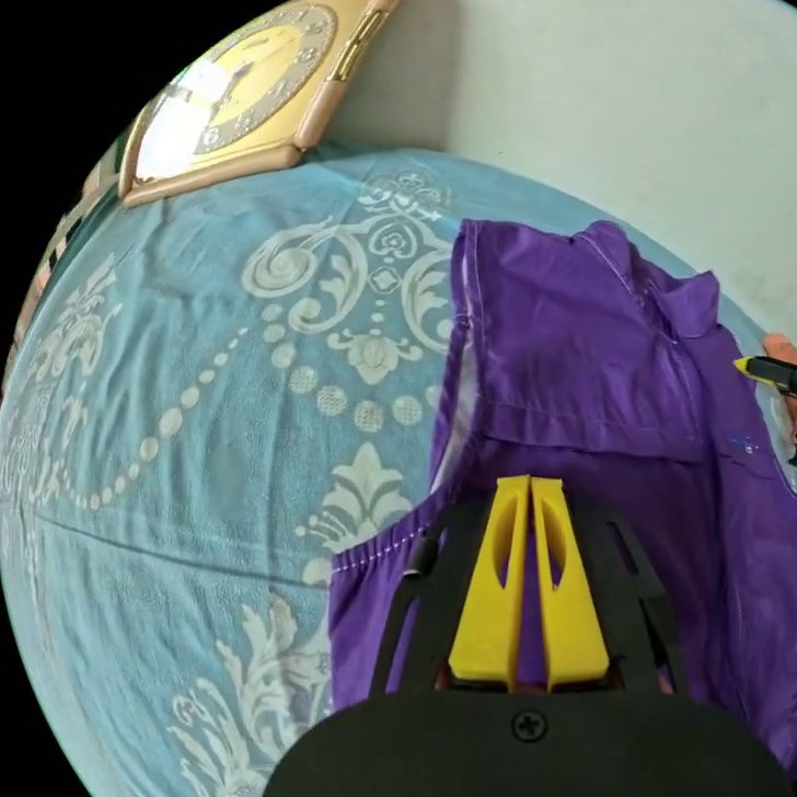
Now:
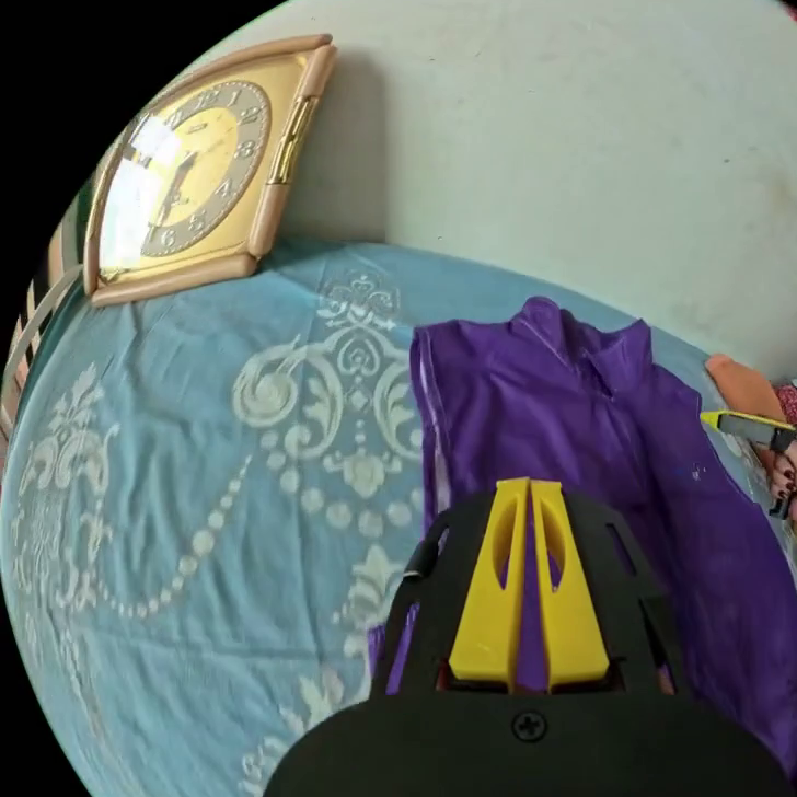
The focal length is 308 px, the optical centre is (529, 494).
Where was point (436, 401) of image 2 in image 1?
[475, 295]
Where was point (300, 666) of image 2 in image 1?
[247, 589]
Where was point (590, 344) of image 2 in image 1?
[655, 282]
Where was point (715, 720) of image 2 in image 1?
on the gripper
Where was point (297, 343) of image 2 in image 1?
[328, 222]
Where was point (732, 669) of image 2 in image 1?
[754, 671]
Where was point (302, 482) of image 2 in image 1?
[297, 359]
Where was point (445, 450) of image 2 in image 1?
[477, 346]
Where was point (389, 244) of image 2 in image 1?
[445, 153]
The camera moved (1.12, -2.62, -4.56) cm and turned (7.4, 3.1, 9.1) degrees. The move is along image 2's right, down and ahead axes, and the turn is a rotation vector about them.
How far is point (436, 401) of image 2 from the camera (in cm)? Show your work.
Same point in image 1: (475, 295)
Lens distortion: too large to triangulate
Depth ~ 23.7 cm
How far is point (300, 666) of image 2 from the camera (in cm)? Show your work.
Same point in image 1: (247, 589)
Lens distortion: too large to triangulate
Depth ~ 12.9 cm
